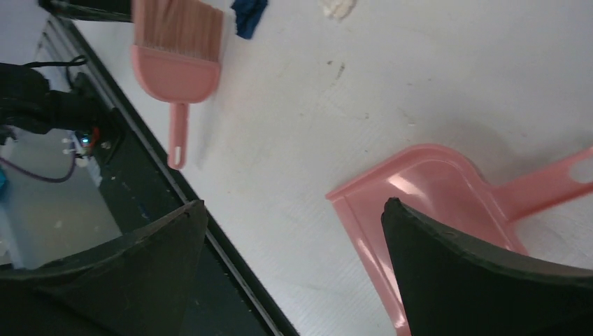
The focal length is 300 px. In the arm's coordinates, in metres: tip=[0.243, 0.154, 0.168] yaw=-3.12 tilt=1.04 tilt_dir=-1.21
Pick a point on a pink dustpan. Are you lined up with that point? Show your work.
Pink dustpan: pixel (429, 176)
Going straight down, the gripper lands at: (375, 197)
Offset right in the image ≈ 0.046 m
Offset up in the image ≈ 0.018 m
Image right, in the arm's axes = (cos(yaw), sin(yaw)) = (cos(-3.12), sin(-3.12)) = (-1.000, -0.022)
Image up, in the arm's axes = (-sin(yaw), cos(yaw)) = (0.022, -1.000)
Move = offset right × image right + offset up × image up = 0.046 × (-1.000, -0.022) + 0.018 × (0.022, -1.000) = (-0.046, -0.019) m
Target = tip + move = (0.243, 0.154) + (-0.046, -0.019) = (0.197, 0.135) m
Distance to move = √((-0.046)² + (-0.019)²) = 0.050 m
Lined up (within 0.02 m)? 0.050 ≥ 0.02, so no
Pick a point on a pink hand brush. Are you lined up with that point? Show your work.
Pink hand brush: pixel (177, 24)
Going straight down, the gripper lands at: (375, 197)
Offset right in the image ≈ -0.182 m
Offset up in the image ≈ 0.180 m
Image right, in the arm's axes = (cos(yaw), sin(yaw)) = (cos(-3.12), sin(-3.12)) = (-1.000, -0.022)
Image up, in the arm's axes = (-sin(yaw), cos(yaw)) = (0.022, -1.000)
Move = offset right × image right + offset up × image up = -0.182 × (-1.000, -0.022) + 0.180 × (0.022, -1.000) = (0.186, -0.176) m
Target = tip + move = (0.243, 0.154) + (0.186, -0.176) = (0.429, -0.022) m
Distance to move = √(0.186² + (-0.176)²) = 0.256 m
Lined up (within 0.02 m)? 0.256 ≥ 0.02, so no
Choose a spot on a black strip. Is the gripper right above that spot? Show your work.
Black strip: pixel (256, 283)
Going straight down, the gripper lands at: (375, 197)
Offset right in the image ≈ -0.145 m
Offset up in the image ≈ -0.103 m
Image right, in the arm's axes = (cos(yaw), sin(yaw)) = (cos(-3.12), sin(-3.12)) = (-1.000, -0.022)
Image up, in the arm's axes = (-sin(yaw), cos(yaw)) = (0.022, -1.000)
Move = offset right × image right + offset up × image up = -0.145 × (-1.000, -0.022) + (-0.103) × (0.022, -1.000) = (0.143, 0.106) m
Target = tip + move = (0.243, 0.154) + (0.143, 0.106) = (0.386, 0.260) m
Distance to move = √(0.143² + 0.106²) = 0.178 m
Lined up (within 0.02 m)? 0.178 ≥ 0.02, so no
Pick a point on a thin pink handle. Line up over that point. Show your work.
Thin pink handle: pixel (546, 188)
Going straight down, the gripper lands at: (375, 197)
Offset right in the image ≈ 0.120 m
Offset up in the image ≈ 0.007 m
Image right, in the arm's axes = (cos(yaw), sin(yaw)) = (cos(-3.12), sin(-3.12)) = (-1.000, -0.022)
Image up, in the arm's axes = (-sin(yaw), cos(yaw)) = (0.022, -1.000)
Move = offset right × image right + offset up × image up = 0.120 × (-1.000, -0.022) + 0.007 × (0.022, -1.000) = (-0.120, -0.010) m
Target = tip + move = (0.243, 0.154) + (-0.120, -0.010) = (0.123, 0.144) m
Distance to move = √((-0.120)² + (-0.010)²) = 0.120 m
Lined up before moving (within 0.02 m)? 0.120 ≥ 0.02, so no
